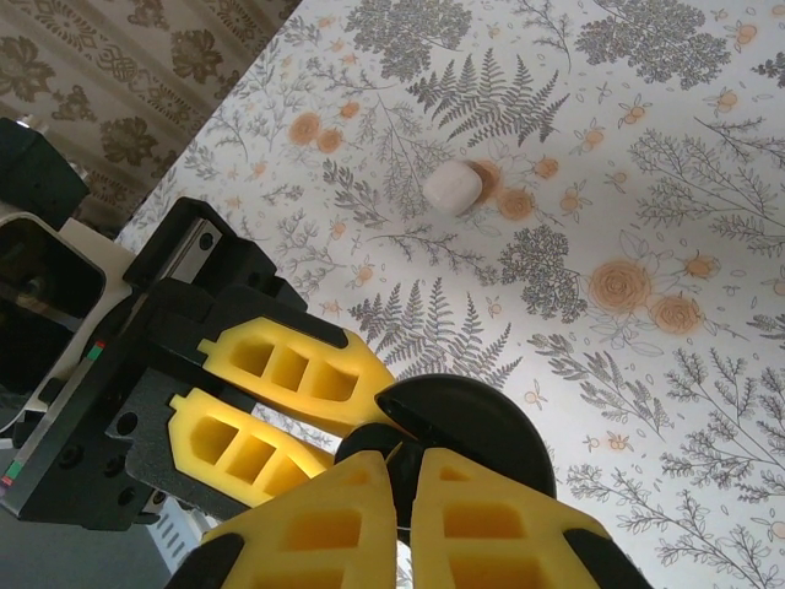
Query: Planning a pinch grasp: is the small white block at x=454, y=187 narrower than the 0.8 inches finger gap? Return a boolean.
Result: false
